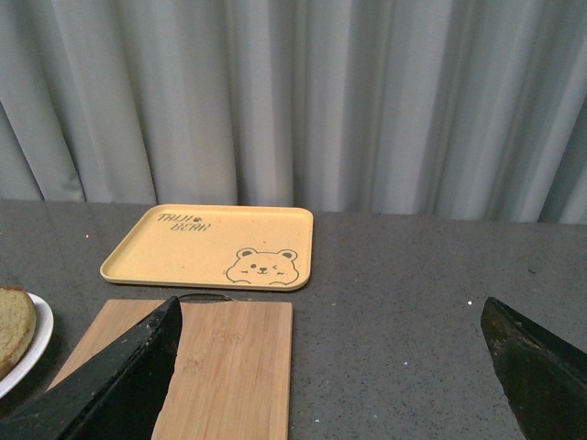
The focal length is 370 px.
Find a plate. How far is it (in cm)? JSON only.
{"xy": [43, 330], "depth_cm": 40.6}
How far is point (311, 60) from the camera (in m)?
0.621
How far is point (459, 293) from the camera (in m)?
0.507
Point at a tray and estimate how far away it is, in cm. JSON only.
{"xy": [255, 247], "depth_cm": 60.1}
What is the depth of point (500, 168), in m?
0.662
